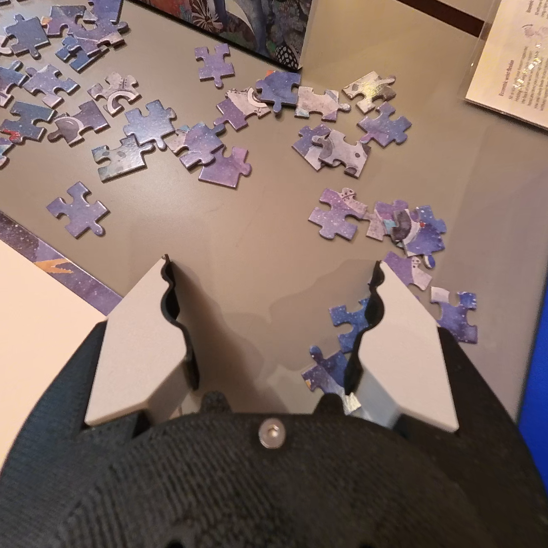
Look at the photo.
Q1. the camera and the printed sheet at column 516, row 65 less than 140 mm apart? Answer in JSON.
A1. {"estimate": false}

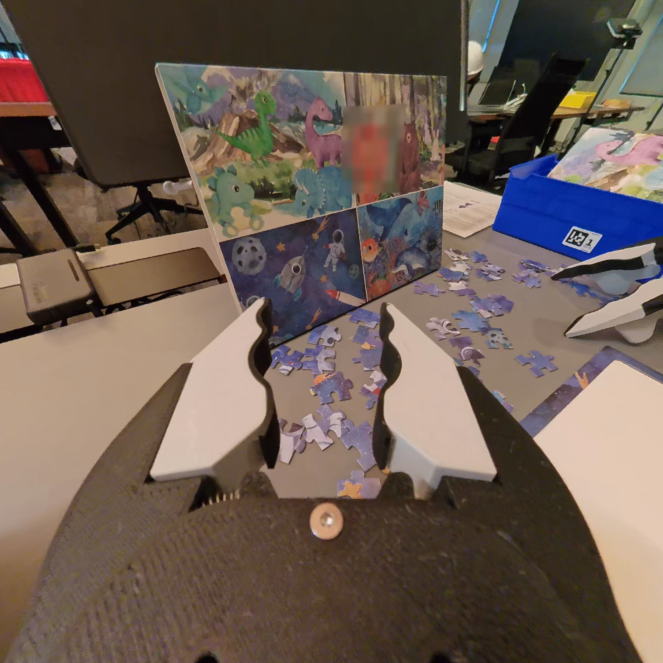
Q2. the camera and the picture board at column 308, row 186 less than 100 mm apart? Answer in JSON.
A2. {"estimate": false}

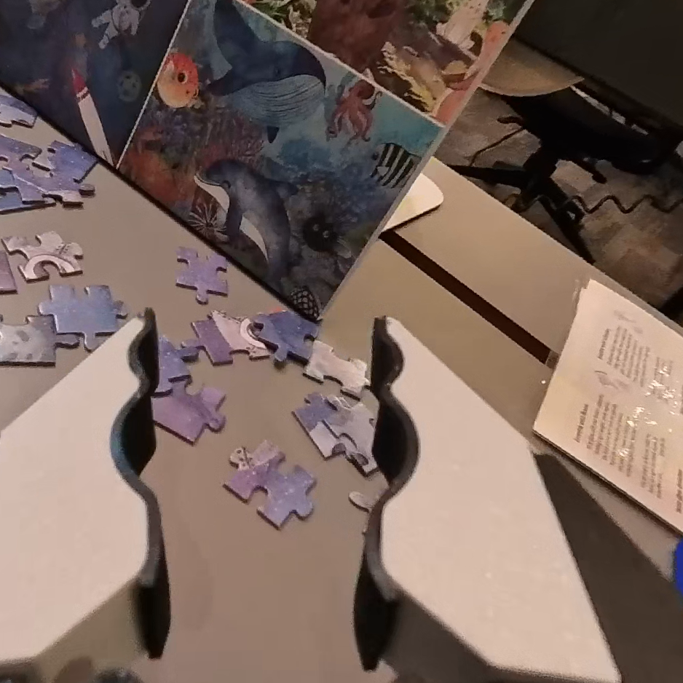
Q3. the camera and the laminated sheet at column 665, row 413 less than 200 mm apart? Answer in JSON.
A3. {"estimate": false}

